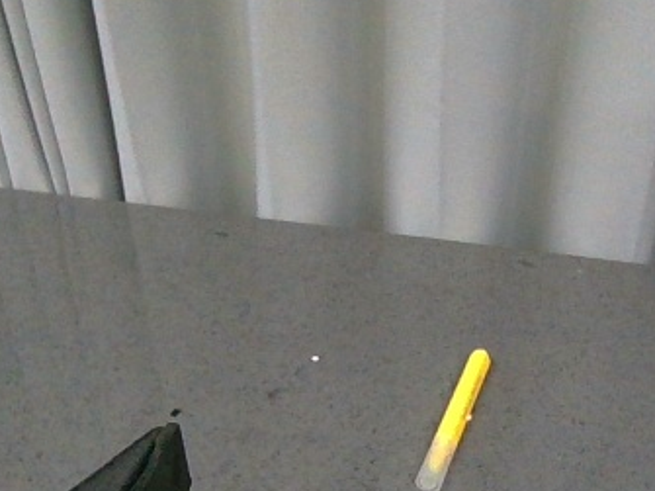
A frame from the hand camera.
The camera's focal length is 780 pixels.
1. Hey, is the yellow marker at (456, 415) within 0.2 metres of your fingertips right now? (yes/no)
No.
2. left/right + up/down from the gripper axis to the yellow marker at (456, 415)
0.012 metres right and 0.245 metres down.
